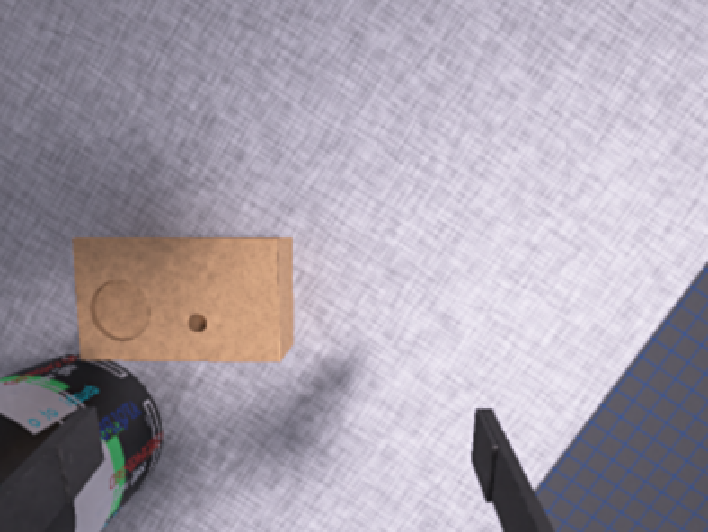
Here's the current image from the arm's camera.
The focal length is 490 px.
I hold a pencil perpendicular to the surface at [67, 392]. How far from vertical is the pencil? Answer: 90°
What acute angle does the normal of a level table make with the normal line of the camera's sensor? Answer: 5°
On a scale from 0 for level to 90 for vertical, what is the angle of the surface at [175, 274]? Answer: 0°
